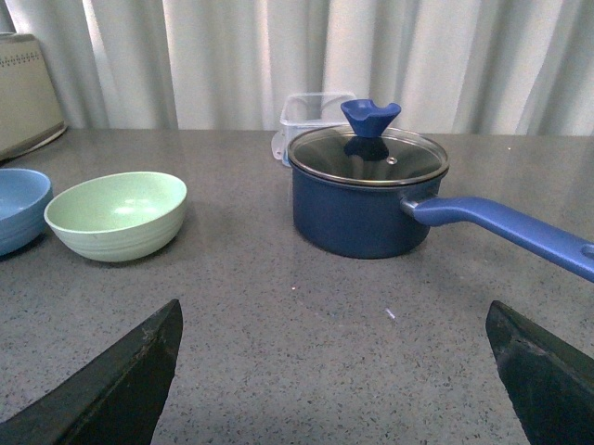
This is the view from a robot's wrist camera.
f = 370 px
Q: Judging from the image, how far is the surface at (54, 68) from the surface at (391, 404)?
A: around 33.6 in
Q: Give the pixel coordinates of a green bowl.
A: (117, 214)
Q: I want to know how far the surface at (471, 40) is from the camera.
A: around 26.1 in
